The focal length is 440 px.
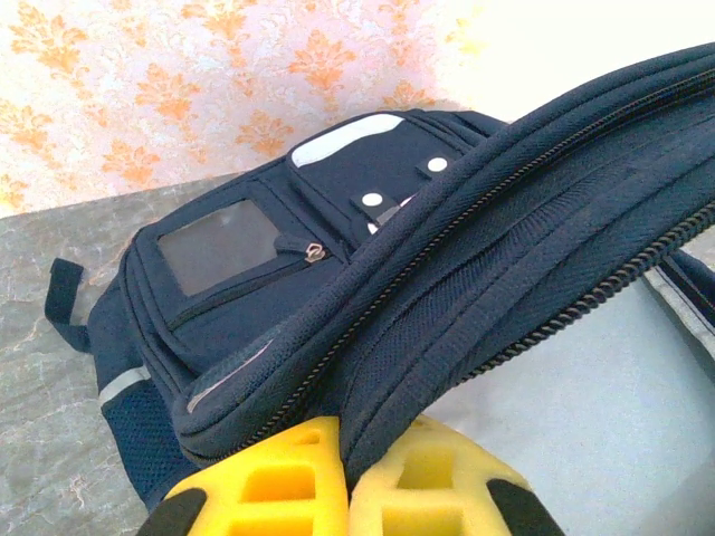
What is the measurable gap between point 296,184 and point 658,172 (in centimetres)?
30.1

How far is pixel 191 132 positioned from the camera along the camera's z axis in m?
0.431

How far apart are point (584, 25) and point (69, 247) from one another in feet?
1.757

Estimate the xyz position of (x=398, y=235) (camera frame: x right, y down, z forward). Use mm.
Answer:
(8, -6, 80)

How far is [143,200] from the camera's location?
1.531 ft

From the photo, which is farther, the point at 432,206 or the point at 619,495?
the point at 619,495

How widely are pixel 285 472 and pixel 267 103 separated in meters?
0.401

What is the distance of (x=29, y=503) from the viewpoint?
0.300 metres

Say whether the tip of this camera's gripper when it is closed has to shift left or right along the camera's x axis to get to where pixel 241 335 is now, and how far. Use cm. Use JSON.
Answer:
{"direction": "left", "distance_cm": 6.9}

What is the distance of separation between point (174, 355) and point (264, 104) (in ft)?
0.847

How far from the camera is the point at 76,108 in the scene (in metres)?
0.398

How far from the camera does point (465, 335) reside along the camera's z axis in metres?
0.067

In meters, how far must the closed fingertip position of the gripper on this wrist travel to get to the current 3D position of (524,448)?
0.190

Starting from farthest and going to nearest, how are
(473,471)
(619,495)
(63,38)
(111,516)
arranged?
(63,38) → (111,516) → (619,495) → (473,471)

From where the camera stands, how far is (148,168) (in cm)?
45.7

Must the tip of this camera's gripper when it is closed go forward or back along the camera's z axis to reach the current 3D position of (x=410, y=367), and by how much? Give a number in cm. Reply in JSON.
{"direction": "back", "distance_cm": 2.4}

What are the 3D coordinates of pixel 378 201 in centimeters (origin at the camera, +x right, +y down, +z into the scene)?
(1.9, -4.9, 32.0)

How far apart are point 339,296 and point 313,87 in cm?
37.3

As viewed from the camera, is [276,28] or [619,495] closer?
[619,495]

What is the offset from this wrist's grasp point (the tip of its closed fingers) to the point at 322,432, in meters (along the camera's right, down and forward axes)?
(-0.006, -0.005, -0.015)

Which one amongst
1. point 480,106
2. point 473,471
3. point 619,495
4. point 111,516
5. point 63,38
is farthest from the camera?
point 480,106

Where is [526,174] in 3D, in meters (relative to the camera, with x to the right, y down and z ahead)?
(0.031, -0.017, 0.078)

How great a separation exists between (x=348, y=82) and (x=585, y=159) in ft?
1.214

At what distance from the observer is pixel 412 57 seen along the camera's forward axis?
398mm

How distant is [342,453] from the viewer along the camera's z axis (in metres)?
0.071

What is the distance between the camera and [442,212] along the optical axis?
7.8 cm

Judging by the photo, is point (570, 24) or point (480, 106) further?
point (480, 106)
